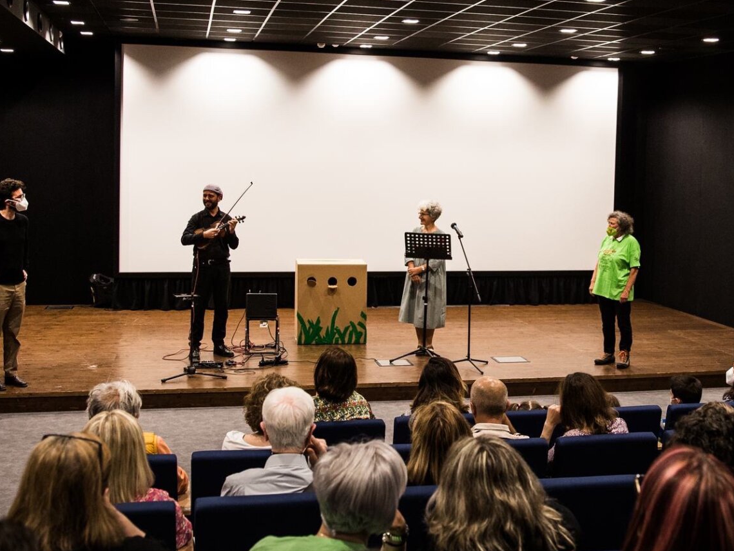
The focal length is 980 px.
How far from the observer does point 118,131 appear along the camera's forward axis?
37.0 ft

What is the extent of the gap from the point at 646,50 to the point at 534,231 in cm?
257

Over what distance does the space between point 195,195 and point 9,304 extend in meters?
4.62

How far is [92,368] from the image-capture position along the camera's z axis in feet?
26.3

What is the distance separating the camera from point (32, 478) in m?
2.33

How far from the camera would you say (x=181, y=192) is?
11499 mm

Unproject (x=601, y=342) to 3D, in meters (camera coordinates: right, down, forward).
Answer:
(2.35, 0.68, 9.87)

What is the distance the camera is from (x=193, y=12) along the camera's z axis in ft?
31.0

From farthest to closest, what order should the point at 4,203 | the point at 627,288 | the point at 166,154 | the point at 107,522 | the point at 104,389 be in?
the point at 166,154 > the point at 627,288 > the point at 4,203 > the point at 104,389 > the point at 107,522

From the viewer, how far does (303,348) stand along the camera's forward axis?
29.5ft

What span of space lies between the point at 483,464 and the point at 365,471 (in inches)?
14.0

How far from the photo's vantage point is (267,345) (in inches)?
351

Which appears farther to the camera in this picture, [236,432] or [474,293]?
[474,293]

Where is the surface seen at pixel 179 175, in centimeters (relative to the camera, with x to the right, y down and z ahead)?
(-221, -118, 1147)

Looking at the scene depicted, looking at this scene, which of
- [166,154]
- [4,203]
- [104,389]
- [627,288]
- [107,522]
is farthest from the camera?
[166,154]

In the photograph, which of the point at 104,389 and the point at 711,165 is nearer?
the point at 104,389

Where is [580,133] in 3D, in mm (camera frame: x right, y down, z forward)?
(2728, -1812, 12668)

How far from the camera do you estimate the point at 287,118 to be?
38.5 ft

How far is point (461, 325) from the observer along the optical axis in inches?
425

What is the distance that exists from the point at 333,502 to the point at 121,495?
99 centimetres

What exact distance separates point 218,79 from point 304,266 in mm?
3608

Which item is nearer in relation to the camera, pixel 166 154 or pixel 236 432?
pixel 236 432

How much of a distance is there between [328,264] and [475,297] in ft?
13.4
